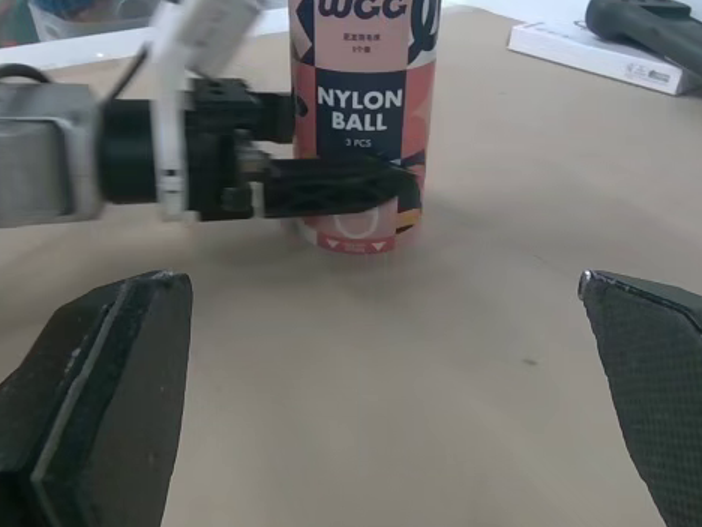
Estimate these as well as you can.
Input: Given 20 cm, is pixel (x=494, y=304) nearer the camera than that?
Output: no
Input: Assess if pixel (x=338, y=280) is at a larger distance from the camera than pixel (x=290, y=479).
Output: yes
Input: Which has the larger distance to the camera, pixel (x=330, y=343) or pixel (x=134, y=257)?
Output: pixel (x=134, y=257)
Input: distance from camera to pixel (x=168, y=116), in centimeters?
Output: 23.7
